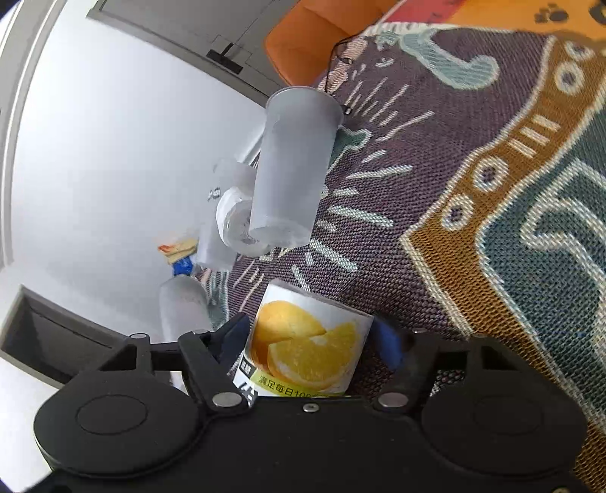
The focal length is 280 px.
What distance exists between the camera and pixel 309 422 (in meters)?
0.051

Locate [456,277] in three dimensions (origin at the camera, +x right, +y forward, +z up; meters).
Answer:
(0.070, 0.125, -0.013)

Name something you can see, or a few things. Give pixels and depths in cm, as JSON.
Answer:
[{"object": "orange-print cup", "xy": [309, 341], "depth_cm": 11.5}, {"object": "woven cloth", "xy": [492, 189], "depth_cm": 12.1}]

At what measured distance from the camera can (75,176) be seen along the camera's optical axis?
1.408m

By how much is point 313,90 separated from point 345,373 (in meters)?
0.248

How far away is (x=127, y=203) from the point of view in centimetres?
165.5

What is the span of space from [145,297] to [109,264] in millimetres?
449

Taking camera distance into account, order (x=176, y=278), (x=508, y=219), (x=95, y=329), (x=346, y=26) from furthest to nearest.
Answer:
1. (x=95, y=329)
2. (x=346, y=26)
3. (x=176, y=278)
4. (x=508, y=219)

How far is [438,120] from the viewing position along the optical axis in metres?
0.177

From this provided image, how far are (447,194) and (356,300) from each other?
0.283 feet

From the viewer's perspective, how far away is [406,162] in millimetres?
184

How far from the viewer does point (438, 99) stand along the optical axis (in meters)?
0.183

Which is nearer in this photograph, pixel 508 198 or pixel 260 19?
pixel 508 198

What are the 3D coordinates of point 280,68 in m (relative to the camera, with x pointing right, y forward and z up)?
(-0.081, 0.618, 0.469)

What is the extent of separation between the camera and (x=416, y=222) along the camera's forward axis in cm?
16.2

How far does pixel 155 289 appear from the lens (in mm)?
2130

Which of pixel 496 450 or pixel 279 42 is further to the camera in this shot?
pixel 279 42

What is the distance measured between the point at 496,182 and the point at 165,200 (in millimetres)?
1967
